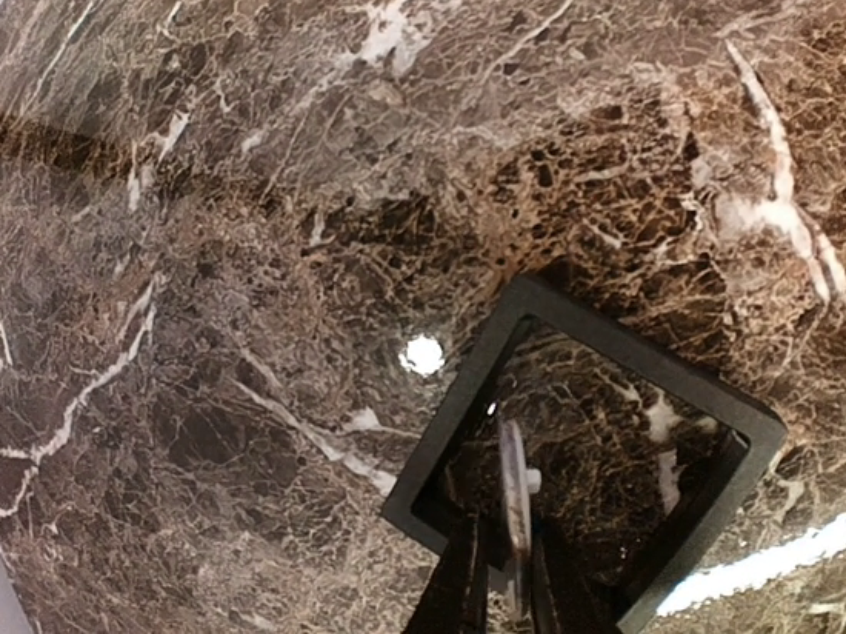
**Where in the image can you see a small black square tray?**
<645, 357>

